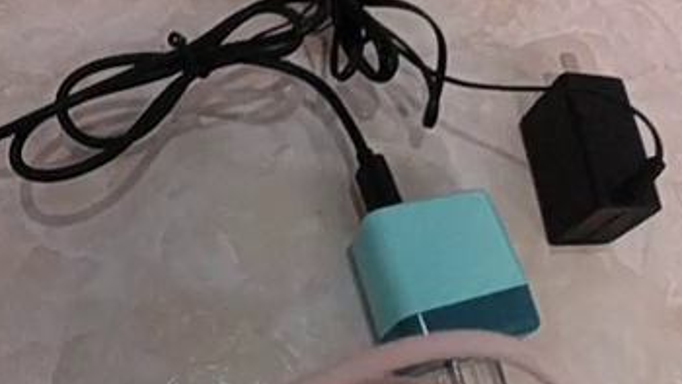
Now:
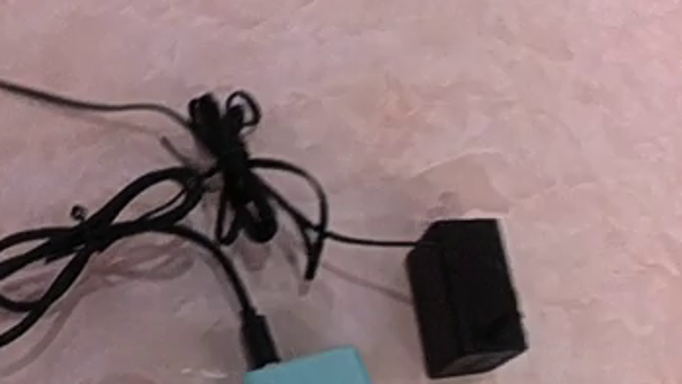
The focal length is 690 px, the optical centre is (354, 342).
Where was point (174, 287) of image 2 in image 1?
[275, 131]
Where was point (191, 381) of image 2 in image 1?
[295, 230]
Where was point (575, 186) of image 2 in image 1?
[675, 75]
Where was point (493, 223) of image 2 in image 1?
[620, 82]
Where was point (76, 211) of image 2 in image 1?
[173, 38]
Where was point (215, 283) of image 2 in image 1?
[321, 128]
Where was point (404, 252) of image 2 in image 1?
[519, 114]
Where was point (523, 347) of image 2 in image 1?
[656, 208]
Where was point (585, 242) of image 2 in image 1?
out of view
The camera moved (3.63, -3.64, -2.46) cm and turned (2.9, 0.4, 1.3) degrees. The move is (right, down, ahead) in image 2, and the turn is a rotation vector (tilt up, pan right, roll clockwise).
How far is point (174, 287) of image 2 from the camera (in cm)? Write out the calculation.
Same point in image 1: (275, 131)
Lens distortion: too large to triangulate
Estimated depth ≈ 24.0 cm
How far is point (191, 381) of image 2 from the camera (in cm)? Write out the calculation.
Same point in image 1: (295, 230)
Lens distortion: small
With the camera's turn undone = (295, 230) rotated by (-2.9, -0.4, -1.3) degrees = (288, 267)
Shift in y = 267 - 381 = -114 px
Pixels from centre = 267 - 342 = -75 px
Depth = (focal length · move down - pixels from centre · move ahead) / shift = (690 · (-3.64) - (-75) · (-2.46)) / (-114) = (-2511.6 - 184.5) / (-114) = -2696.1 / (-114) = 23.6 cm
